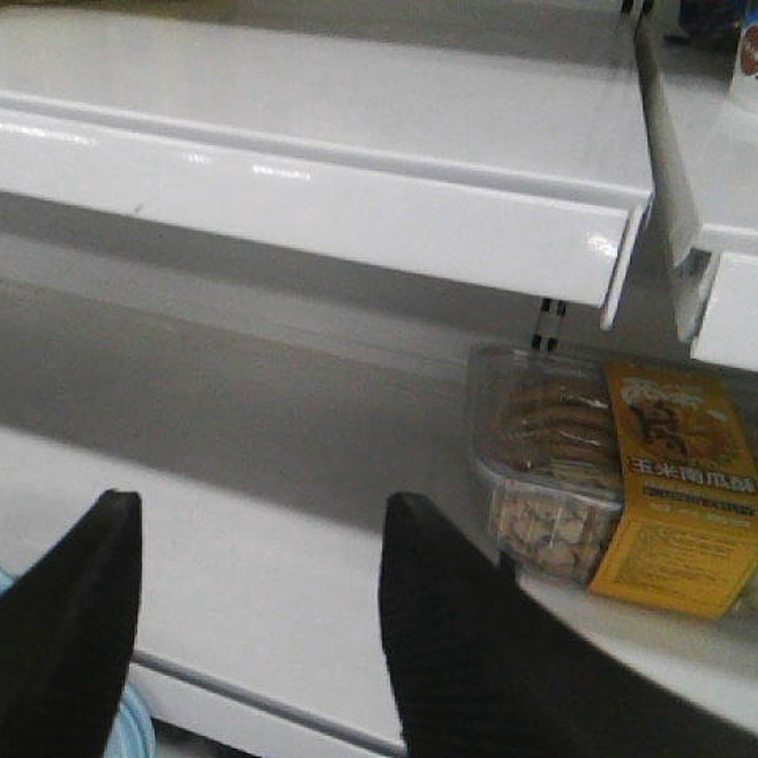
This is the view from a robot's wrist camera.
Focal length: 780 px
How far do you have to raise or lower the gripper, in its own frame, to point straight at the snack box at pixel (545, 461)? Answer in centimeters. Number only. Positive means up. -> -15.2
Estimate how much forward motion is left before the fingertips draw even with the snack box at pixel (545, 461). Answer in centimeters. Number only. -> 30.2
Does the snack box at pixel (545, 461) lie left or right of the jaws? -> right
